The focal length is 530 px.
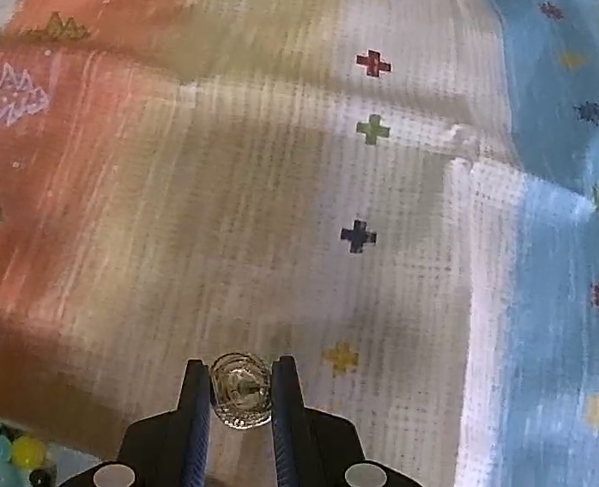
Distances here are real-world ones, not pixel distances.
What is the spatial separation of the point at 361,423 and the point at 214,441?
0.06 meters

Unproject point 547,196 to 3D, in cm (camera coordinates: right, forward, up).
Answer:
(13.1, 25.6, 2.5)

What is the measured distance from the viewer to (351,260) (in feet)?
0.77

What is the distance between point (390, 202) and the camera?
0.810 ft

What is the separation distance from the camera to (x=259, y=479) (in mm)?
192

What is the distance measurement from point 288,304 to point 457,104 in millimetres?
150

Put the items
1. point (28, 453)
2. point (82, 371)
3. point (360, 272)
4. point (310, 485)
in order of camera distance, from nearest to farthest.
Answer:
point (310, 485)
point (28, 453)
point (82, 371)
point (360, 272)

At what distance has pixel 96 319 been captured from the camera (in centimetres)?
21.1

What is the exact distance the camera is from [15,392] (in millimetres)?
193

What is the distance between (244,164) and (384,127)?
73mm

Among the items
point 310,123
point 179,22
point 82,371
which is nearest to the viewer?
point 82,371

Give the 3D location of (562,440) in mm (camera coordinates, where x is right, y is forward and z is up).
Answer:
(124, 212, -90)

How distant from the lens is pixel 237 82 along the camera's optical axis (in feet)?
0.84

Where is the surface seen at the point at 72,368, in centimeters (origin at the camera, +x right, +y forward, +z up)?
(-9.4, 20.1, -5.2)

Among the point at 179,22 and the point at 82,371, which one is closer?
the point at 82,371

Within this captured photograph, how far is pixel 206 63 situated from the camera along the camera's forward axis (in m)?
0.26

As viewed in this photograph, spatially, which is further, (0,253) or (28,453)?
(0,253)

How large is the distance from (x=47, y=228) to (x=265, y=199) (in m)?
0.10

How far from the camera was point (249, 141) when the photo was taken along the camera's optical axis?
25.4 cm

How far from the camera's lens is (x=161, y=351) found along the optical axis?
0.21m

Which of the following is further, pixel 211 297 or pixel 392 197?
pixel 392 197

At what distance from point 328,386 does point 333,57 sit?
0.18 meters
